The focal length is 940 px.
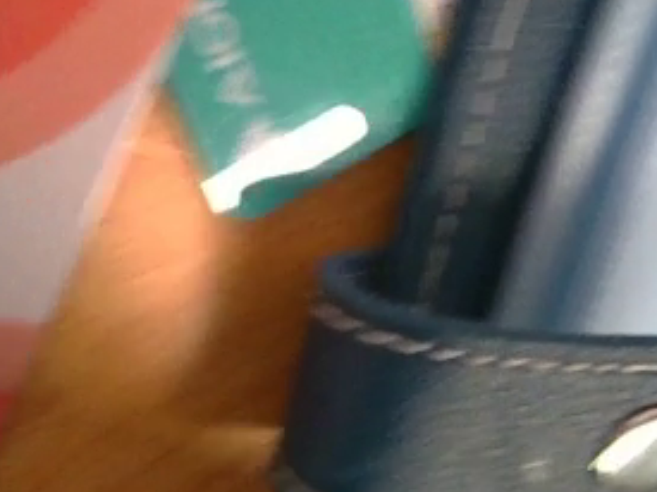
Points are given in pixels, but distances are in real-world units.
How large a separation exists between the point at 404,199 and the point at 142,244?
0.082 feet

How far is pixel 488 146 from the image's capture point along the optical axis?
84 mm

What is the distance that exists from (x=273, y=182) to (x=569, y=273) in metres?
0.03

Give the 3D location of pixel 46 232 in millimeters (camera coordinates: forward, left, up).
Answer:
(70, 22, 1)

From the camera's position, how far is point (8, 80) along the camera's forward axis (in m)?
0.06

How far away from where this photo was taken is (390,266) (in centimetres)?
8.8

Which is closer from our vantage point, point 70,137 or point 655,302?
point 70,137

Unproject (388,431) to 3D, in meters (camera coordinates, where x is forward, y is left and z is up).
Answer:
(0.078, -0.005, -0.015)

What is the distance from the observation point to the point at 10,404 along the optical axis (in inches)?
3.00

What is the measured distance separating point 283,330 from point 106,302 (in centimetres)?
1.8

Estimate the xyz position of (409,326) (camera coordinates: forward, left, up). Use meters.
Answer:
(0.076, -0.006, -0.006)

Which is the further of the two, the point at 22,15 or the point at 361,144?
the point at 361,144

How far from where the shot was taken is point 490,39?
81 mm

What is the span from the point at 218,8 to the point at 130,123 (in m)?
0.01

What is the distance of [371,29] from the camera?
7.8 centimetres

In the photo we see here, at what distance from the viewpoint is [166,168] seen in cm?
7.5

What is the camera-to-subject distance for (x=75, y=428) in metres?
0.08

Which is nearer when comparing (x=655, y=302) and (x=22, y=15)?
(x=22, y=15)

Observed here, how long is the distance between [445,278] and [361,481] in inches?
0.81

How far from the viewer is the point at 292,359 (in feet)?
0.30
